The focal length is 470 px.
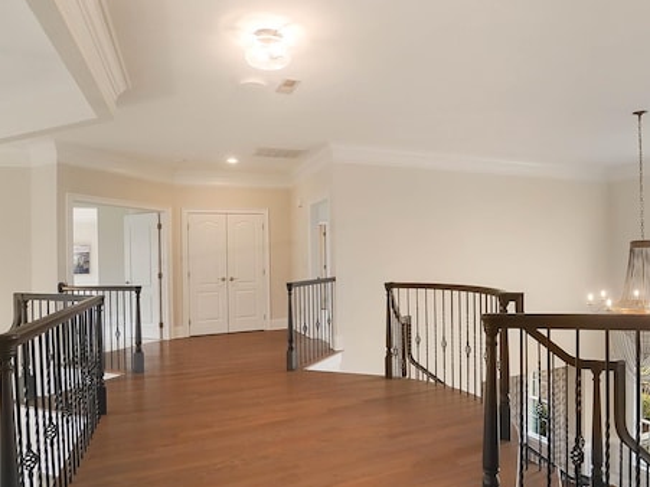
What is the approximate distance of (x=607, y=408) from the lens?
207 cm

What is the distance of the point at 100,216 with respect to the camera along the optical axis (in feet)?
32.5

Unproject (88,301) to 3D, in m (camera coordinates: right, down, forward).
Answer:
(-1.72, 0.43, 3.59)

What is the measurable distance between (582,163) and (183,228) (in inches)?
275

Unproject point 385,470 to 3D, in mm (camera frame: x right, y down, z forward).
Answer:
(402, 1494, 2990)

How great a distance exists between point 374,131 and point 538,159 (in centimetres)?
323

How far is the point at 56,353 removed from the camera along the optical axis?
9.47ft

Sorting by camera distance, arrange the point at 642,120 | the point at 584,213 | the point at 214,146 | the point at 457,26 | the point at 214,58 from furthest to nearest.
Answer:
the point at 584,213, the point at 214,146, the point at 642,120, the point at 214,58, the point at 457,26

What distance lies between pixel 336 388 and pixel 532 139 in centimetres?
420

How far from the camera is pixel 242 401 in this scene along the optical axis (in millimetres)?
4503

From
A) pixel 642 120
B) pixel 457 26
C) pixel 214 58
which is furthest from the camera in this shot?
pixel 642 120

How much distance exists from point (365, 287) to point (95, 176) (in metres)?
4.13

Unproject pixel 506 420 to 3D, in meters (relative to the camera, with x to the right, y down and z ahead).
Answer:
(1.43, 1.39, 3.51)

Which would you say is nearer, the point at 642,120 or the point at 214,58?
the point at 214,58

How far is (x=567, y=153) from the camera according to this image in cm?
698

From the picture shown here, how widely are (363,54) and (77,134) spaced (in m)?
4.16

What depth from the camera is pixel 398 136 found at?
6.04 meters

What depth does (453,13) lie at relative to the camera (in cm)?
305

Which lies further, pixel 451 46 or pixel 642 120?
pixel 642 120

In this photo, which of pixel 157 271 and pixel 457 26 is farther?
pixel 157 271

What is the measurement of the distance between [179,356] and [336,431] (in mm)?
3696

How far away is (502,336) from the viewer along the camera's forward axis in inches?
96.0

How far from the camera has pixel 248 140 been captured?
21.0 feet
